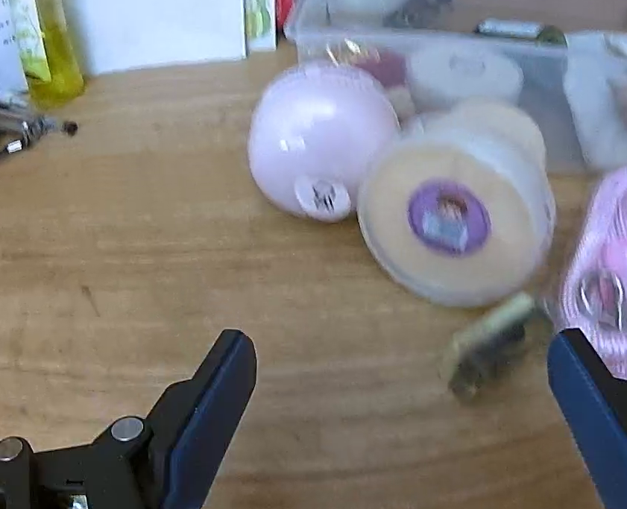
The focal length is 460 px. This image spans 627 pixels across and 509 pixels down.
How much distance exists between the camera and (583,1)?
25.6cm

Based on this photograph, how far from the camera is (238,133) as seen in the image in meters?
0.24

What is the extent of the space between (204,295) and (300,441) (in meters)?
0.07

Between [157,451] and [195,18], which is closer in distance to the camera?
[157,451]

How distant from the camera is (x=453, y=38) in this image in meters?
0.16

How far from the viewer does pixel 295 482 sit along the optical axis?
12.9 cm

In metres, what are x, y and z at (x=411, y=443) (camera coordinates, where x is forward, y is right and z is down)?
(0.135, 0.029, 0.061)

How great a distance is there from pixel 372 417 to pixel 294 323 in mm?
45

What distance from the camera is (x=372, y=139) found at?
0.16m

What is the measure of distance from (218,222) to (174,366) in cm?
7.0

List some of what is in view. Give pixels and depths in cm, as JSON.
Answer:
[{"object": "cream roll", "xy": [456, 219], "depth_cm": 14.4}, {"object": "cluttered wooden counter", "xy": [121, 256], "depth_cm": 19.0}, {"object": "pink round case", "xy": [322, 137], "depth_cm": 16.0}]

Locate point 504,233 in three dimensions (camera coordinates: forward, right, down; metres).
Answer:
(0.135, 0.060, -0.006)

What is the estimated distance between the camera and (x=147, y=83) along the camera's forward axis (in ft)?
0.94

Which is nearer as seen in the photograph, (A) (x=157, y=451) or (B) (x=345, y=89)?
(A) (x=157, y=451)

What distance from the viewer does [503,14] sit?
0.918 ft

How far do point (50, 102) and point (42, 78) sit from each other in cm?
1.9

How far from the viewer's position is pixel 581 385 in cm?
8.1

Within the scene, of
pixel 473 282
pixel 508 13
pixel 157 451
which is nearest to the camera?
pixel 157 451
